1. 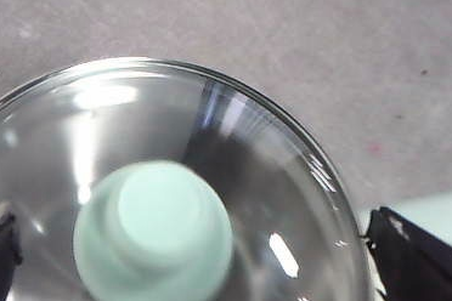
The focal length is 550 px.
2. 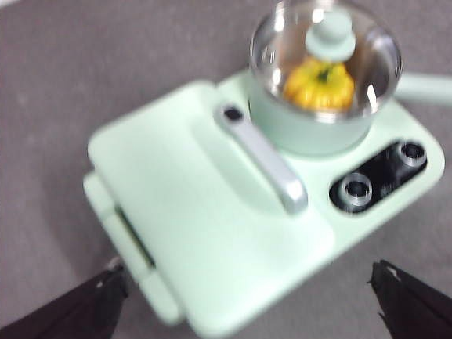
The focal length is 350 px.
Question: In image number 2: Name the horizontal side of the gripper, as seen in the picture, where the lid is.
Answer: Right.

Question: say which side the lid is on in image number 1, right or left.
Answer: Left.

